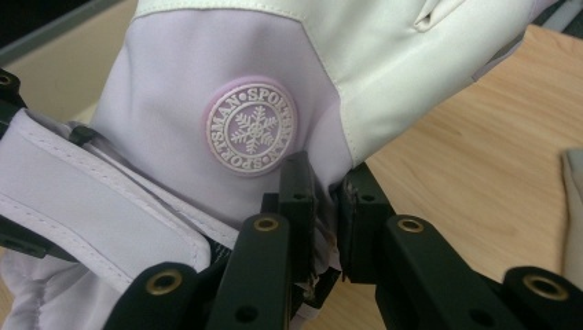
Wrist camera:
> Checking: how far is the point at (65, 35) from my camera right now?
0.293 m.
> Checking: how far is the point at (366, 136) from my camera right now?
0.090 m.
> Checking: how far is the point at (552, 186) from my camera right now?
0.240 m.
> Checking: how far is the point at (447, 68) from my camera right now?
0.082 m.
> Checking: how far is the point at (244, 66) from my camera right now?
0.083 m.
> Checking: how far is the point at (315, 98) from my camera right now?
0.091 m.
